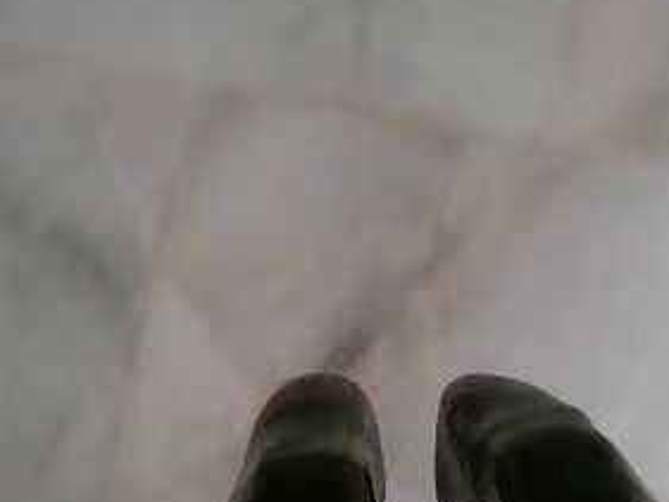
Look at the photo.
the camera and point (582, 358) more than 50 in apart?
=> no
What's the range from the camera to point (70, 217), in inches?
=> 30.2 in
Point (327, 72) — depth, in inches?
=> 28.8 in
how far apart point (327, 72) and point (598, 336)
Use inches.
=> 10.9 in
What's the depth to point (482, 258), in inches?
=> 26.2 in
